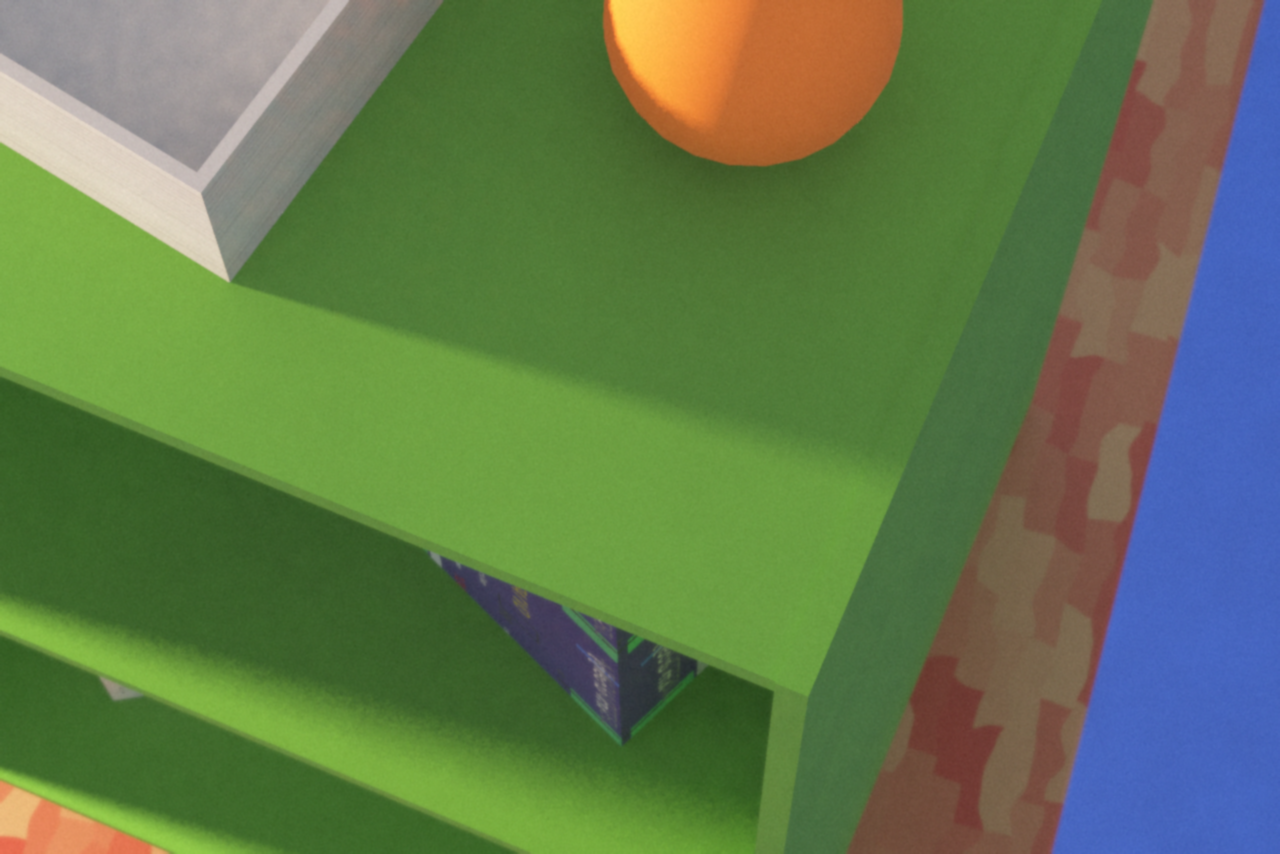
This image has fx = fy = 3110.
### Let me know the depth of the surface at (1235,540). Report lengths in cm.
196.2 cm

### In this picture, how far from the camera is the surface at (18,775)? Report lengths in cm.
115.2 cm

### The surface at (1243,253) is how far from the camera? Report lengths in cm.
203.2 cm

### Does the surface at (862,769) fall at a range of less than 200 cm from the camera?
yes

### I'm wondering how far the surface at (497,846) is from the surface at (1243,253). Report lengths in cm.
103.2 cm

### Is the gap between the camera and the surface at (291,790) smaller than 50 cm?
no

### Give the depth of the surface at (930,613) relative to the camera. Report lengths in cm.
105.1 cm

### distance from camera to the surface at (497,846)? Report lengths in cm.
114.1 cm

